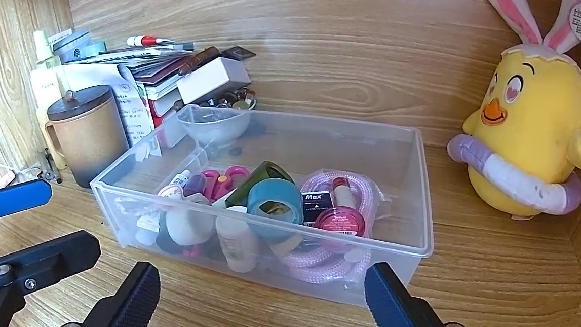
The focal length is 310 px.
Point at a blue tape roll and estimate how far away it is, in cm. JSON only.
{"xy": [273, 190], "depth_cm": 20.5}
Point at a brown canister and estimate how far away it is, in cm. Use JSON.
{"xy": [84, 125], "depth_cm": 31.5}
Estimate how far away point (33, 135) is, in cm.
44.1
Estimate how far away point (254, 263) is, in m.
0.220
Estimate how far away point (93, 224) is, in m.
0.312
